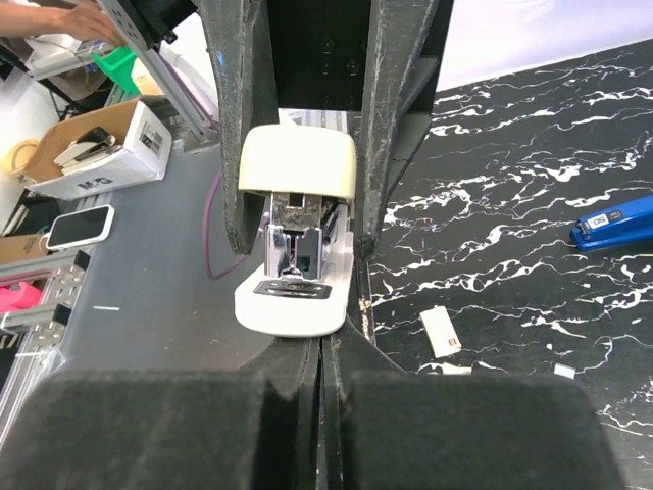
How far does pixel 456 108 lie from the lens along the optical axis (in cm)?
67.9

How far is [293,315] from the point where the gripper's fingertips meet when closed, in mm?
53

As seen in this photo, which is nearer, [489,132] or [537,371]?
[537,371]

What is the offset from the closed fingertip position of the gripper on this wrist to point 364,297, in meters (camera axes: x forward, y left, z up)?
(0.395, -0.053, -0.046)

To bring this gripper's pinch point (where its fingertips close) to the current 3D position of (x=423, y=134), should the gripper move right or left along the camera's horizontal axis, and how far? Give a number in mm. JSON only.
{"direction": "right", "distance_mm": 38}

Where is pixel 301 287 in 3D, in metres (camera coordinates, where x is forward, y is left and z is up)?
(0.104, 0.007, -0.010)

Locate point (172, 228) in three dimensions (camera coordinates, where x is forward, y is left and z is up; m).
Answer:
(0.723, 0.279, 0.038)

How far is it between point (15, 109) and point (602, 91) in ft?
9.143

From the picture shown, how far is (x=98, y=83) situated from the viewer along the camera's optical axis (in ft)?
3.958

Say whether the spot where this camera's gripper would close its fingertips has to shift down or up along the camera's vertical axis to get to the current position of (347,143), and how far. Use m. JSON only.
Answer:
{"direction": "up", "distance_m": 0.045}

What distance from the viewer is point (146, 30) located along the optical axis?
0.427 metres

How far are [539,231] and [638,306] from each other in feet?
0.451

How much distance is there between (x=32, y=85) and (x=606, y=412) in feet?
9.973

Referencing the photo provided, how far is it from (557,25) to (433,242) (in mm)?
451

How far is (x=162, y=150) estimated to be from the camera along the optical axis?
0.817 m

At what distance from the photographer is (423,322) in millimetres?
482

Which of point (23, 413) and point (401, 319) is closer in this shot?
point (23, 413)

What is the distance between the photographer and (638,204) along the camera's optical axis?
1.495 feet

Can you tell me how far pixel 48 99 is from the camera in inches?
96.07

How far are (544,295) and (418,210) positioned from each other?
0.667ft

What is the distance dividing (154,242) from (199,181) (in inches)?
5.74

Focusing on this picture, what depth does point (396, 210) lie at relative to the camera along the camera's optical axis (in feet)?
1.978

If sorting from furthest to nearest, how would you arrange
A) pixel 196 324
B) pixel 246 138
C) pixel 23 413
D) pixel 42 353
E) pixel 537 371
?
pixel 42 353
pixel 196 324
pixel 537 371
pixel 246 138
pixel 23 413

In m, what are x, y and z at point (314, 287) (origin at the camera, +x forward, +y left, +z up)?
(0.104, 0.003, -0.010)

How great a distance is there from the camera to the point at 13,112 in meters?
2.229

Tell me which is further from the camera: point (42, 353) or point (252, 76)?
point (42, 353)

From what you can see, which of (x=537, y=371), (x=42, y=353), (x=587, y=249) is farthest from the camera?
(x=42, y=353)
